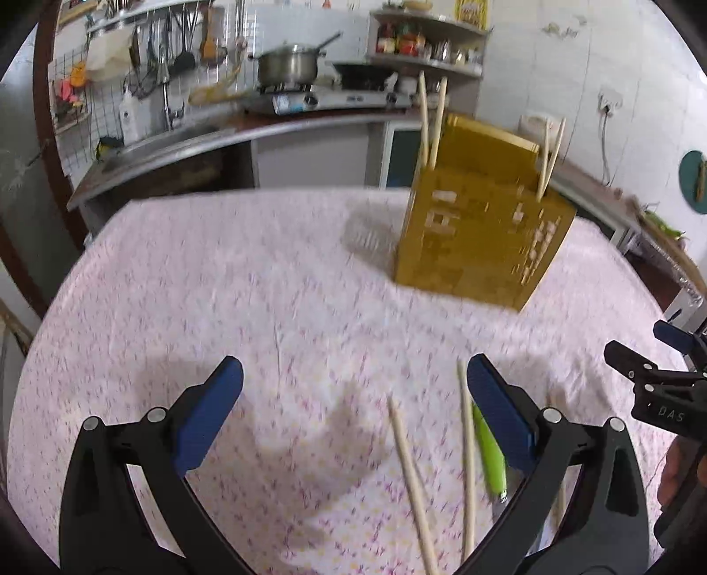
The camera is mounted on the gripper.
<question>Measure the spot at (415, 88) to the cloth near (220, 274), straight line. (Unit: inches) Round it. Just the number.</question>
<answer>72</answer>
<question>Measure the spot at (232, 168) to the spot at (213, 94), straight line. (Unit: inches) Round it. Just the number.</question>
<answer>19</answer>
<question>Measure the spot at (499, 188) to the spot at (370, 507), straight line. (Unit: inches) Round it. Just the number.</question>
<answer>10</answer>
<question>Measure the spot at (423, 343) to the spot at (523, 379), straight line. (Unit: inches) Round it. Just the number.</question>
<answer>4</answer>
